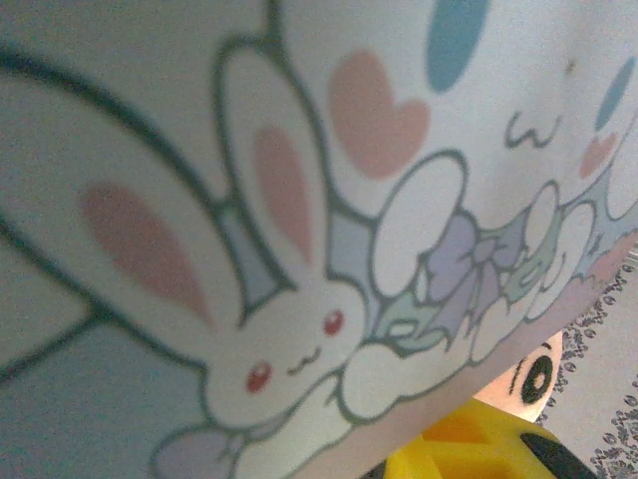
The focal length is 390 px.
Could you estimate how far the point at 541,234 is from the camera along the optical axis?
65 mm

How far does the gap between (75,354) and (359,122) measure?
39mm

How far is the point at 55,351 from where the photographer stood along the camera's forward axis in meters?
0.038

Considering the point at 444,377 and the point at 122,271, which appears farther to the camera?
the point at 444,377

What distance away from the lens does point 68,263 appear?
3.7 centimetres

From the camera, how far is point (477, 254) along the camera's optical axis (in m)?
0.061

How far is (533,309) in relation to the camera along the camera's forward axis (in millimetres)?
73

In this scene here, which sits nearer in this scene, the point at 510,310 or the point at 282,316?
the point at 282,316

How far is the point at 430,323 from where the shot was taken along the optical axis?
61mm

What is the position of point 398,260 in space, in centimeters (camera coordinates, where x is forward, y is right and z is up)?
(5.5, 1.2, -0.3)

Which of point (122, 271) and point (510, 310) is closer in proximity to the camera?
point (122, 271)

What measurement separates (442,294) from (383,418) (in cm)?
2.1

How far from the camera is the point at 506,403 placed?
162 mm

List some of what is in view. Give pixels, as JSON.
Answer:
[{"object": "pale blue tin", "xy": [299, 200]}]

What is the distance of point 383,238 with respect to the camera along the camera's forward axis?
0.053 m

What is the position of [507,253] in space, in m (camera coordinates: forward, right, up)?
(0.064, 0.032, -0.002)
